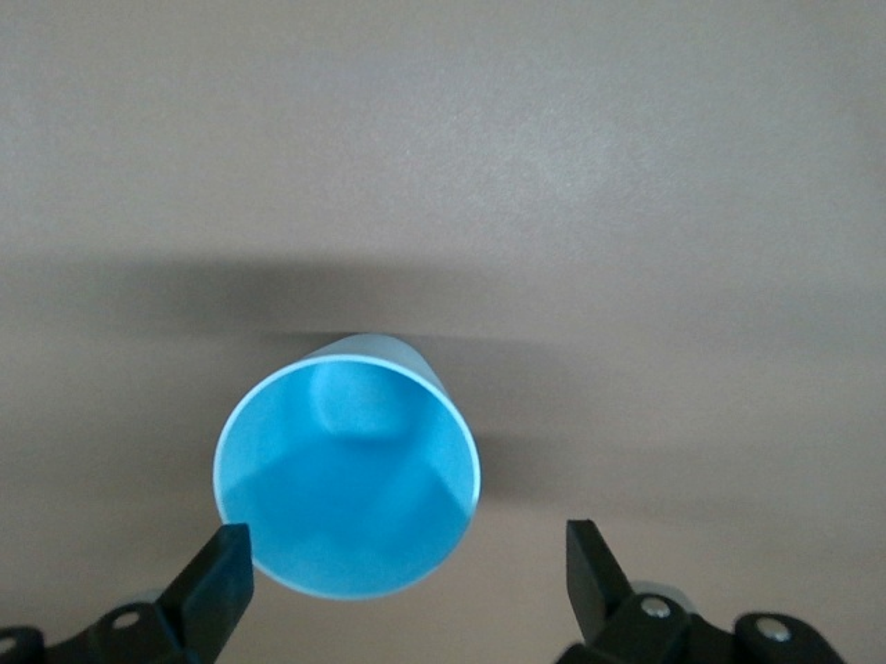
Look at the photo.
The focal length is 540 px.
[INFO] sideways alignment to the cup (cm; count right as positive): -2.9
